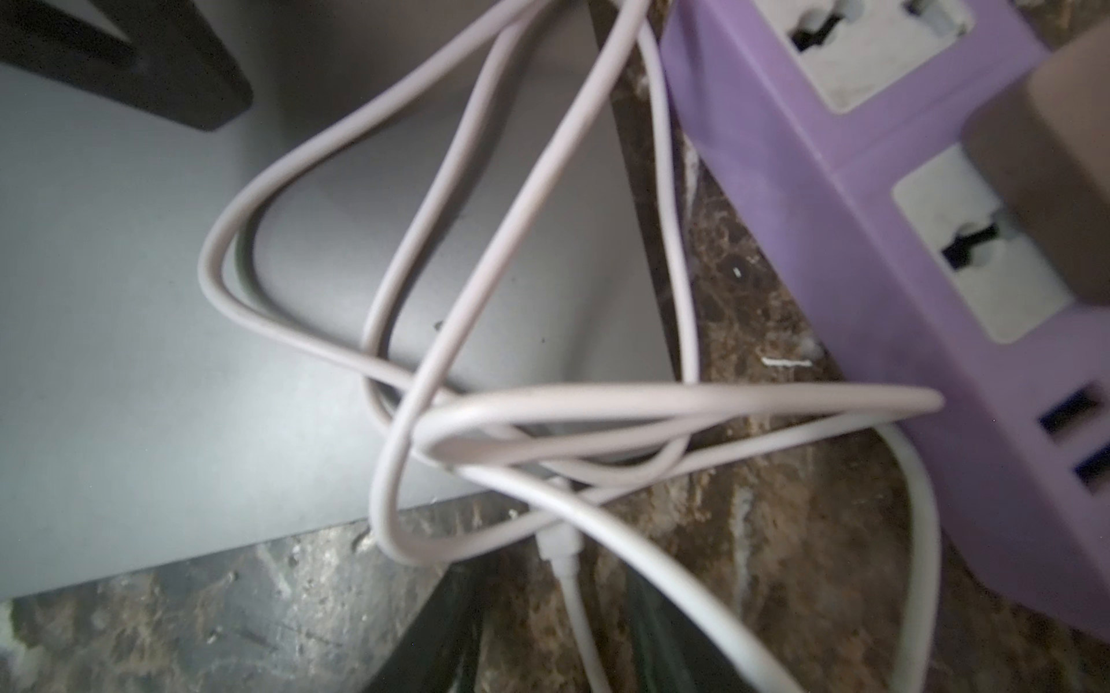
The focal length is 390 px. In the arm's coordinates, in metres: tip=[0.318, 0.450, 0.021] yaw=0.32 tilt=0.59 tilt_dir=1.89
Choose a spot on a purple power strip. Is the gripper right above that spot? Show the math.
Purple power strip: pixel (870, 198)
Going straight down, the gripper lands at: (555, 564)
Error right in the picture ~ 0.059 m
Error up in the picture ~ 0.073 m
Picture right, in the arm's axes = (cos(yaw), sin(yaw)) = (cos(0.32), sin(0.32)) = (0.949, 0.315)
Picture up, in the arm's axes = (-sin(yaw), cos(yaw)) = (-0.315, 0.949)
Move = error right * picture right + error up * picture up = 0.059 * (0.949, 0.315) + 0.073 * (-0.315, 0.949) = (0.033, 0.088) m
New position = tip + move = (0.318, 0.450) + (0.033, 0.088) = (0.351, 0.538) m
Distance to move = sqrt(0.033**2 + 0.088**2) = 0.094 m
Lined up (within 0.02 m)? 0.094 >= 0.02, so no
